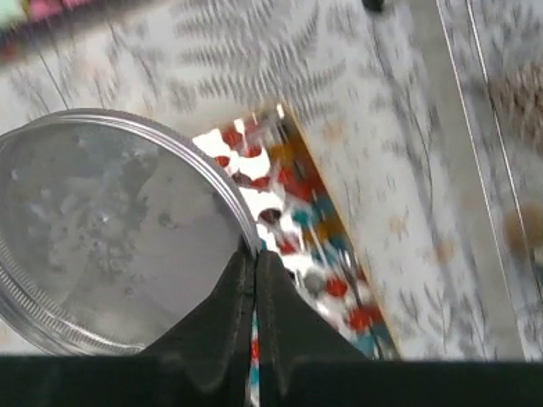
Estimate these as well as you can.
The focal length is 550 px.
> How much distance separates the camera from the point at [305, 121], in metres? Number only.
0.359
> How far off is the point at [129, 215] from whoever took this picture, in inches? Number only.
6.0
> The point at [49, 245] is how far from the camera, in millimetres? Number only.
161
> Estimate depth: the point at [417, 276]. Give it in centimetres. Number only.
38.2
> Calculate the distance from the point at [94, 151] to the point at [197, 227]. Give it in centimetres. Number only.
3.4
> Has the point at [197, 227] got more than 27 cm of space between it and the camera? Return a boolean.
false
